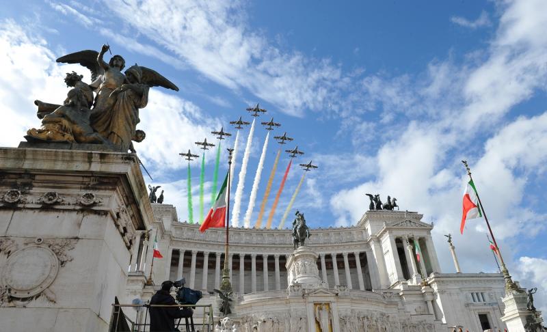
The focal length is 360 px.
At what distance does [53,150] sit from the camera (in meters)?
6.63

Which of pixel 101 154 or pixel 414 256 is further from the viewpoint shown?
pixel 414 256

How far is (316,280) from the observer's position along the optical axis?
34.2 m

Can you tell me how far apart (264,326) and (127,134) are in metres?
26.5

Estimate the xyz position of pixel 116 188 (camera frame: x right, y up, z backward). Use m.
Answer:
(-2.95, -0.42, -6.70)

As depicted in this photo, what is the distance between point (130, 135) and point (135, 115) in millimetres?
586

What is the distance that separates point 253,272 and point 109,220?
212 feet

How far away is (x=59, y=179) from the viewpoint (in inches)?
260

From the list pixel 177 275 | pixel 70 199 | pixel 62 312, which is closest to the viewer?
pixel 62 312

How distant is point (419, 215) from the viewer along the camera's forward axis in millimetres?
73625

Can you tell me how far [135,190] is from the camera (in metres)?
7.48

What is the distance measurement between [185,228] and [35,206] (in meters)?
65.1

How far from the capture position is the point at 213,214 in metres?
32.9

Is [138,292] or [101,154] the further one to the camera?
[138,292]

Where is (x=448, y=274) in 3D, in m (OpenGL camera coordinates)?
(24.87, -15.53, -50.75)

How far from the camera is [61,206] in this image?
252 inches

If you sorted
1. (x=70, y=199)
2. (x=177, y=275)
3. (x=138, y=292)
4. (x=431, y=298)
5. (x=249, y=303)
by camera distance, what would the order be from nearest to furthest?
(x=70, y=199) < (x=249, y=303) < (x=138, y=292) < (x=431, y=298) < (x=177, y=275)

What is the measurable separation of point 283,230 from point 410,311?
31.4m

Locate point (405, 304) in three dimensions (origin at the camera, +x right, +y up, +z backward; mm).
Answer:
(18303, -19154, -49312)

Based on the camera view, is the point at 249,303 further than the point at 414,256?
No

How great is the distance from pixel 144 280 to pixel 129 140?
128ft

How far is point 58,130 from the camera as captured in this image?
23.9 ft

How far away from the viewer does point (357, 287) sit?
2805 inches
